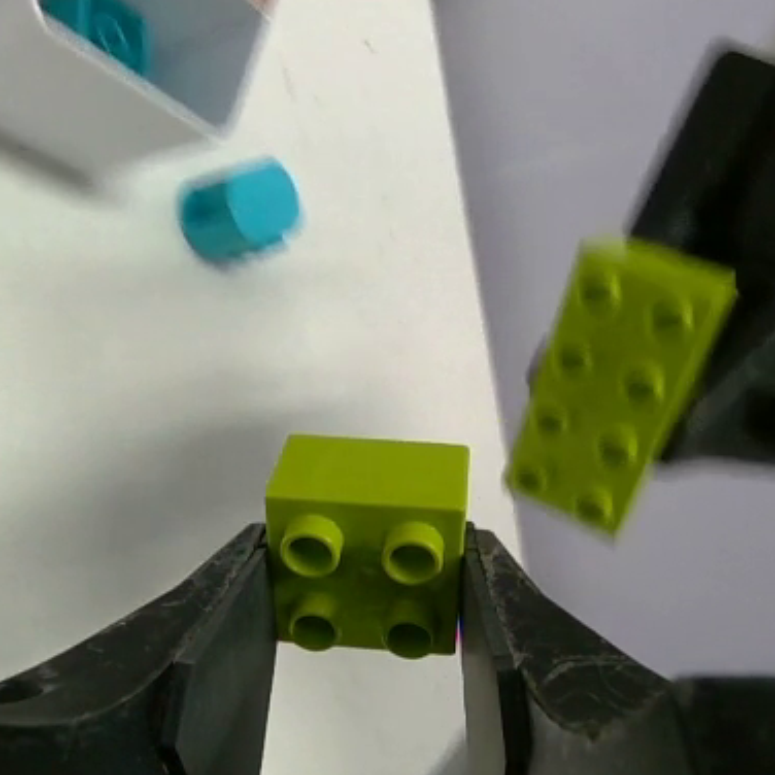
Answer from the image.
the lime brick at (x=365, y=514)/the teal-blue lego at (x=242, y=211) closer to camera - The lime brick.
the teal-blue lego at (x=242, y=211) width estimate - 4.1 centimetres.
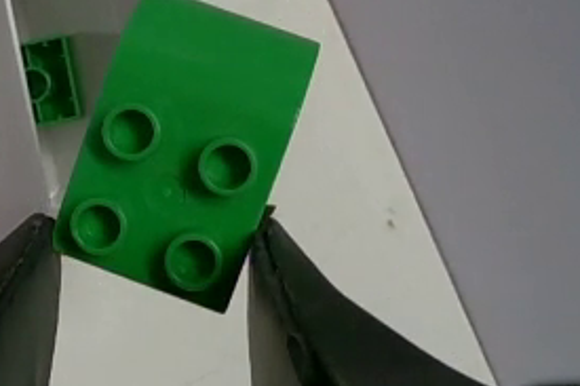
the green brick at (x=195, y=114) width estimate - 3.1 centimetres.
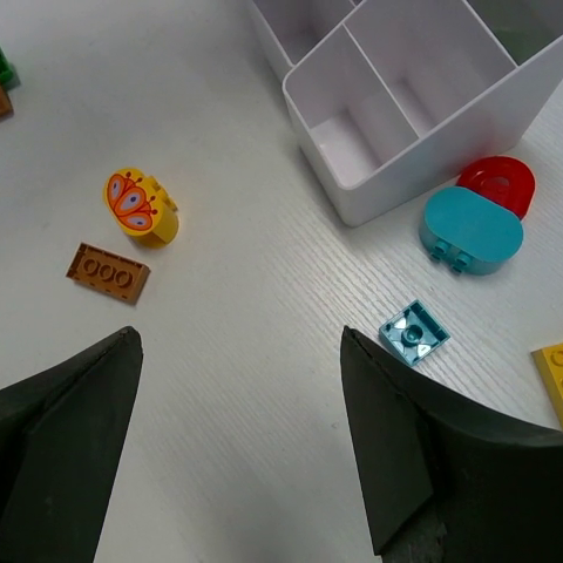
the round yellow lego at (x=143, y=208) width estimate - 4.4 centimetres.
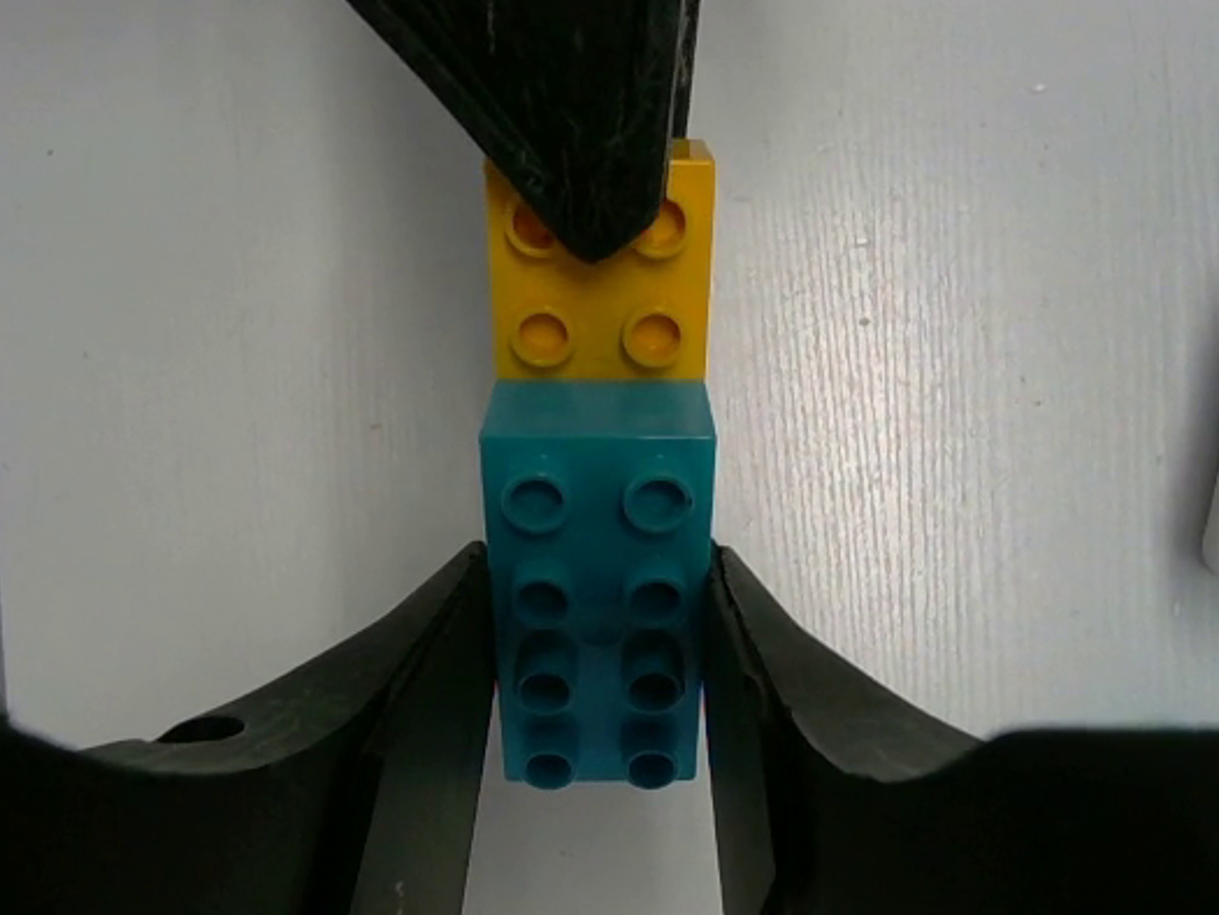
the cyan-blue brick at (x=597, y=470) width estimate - 3.0 centimetres.
